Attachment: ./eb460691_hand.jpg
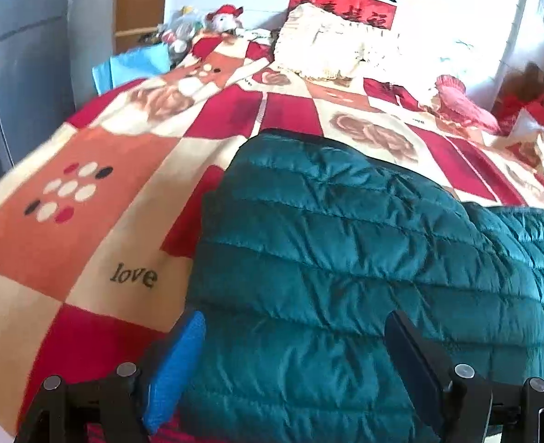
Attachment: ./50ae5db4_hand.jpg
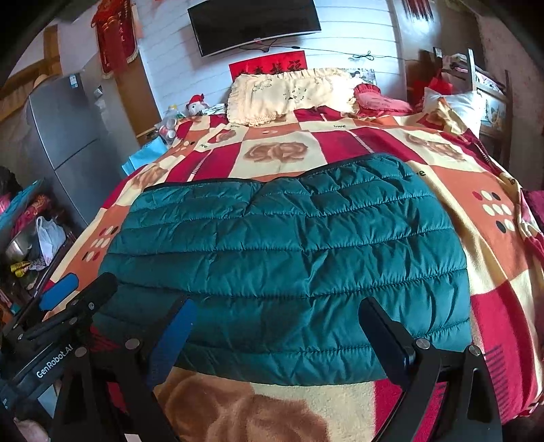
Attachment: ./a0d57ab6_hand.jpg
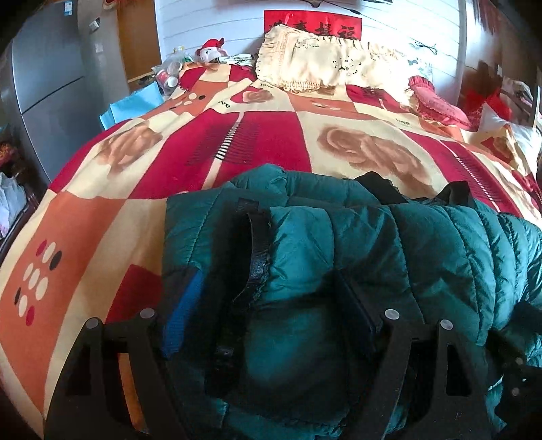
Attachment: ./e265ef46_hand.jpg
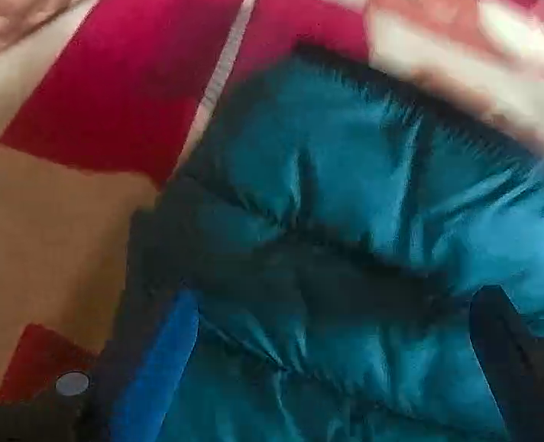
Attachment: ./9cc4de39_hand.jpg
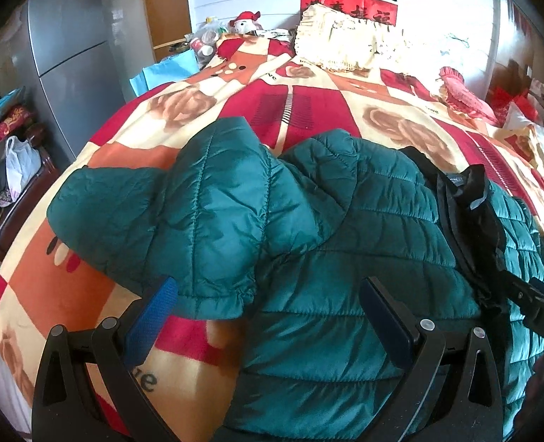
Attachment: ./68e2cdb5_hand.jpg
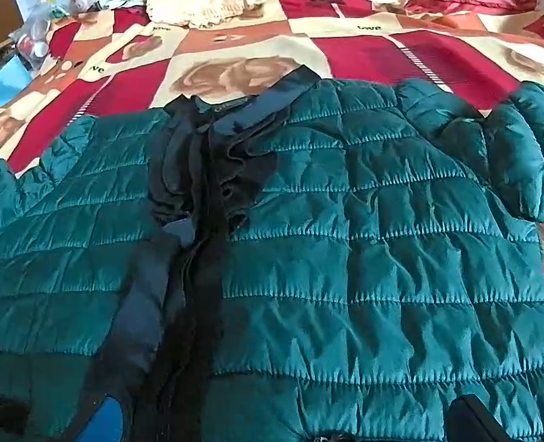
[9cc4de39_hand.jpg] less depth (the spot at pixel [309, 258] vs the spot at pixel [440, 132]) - The spot at pixel [309, 258].
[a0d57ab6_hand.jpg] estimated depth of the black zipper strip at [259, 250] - 9.7 cm.
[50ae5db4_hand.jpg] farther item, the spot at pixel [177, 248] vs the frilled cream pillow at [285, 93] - The frilled cream pillow at [285, 93].
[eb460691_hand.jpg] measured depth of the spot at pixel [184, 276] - 25.7 cm.
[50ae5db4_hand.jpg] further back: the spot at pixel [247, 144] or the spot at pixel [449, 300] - The spot at pixel [247, 144].
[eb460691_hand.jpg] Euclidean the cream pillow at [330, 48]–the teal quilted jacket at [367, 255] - 109.9 cm.
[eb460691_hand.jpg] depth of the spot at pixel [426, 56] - 104.0 cm.
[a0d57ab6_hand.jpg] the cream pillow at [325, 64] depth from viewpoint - 67.2 cm.
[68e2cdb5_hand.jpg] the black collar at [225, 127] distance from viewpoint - 34.7 cm.
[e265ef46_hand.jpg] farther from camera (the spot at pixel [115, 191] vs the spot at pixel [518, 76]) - The spot at pixel [518, 76].
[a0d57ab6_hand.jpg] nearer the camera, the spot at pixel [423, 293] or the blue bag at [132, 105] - The spot at pixel [423, 293].
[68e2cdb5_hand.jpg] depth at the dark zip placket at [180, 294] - 21.1 cm.
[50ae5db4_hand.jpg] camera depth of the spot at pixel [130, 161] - 96.9 cm.
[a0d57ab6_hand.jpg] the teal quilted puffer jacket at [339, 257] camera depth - 10.7 cm.
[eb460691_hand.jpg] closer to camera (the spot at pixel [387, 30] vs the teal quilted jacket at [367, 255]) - The teal quilted jacket at [367, 255].
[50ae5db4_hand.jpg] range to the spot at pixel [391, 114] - 75.8 cm.
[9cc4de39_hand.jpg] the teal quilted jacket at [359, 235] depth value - 17.1 cm.
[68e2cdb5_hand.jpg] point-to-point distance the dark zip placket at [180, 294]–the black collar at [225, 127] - 18.7 cm.
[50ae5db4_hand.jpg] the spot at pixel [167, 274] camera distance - 18.2 cm.
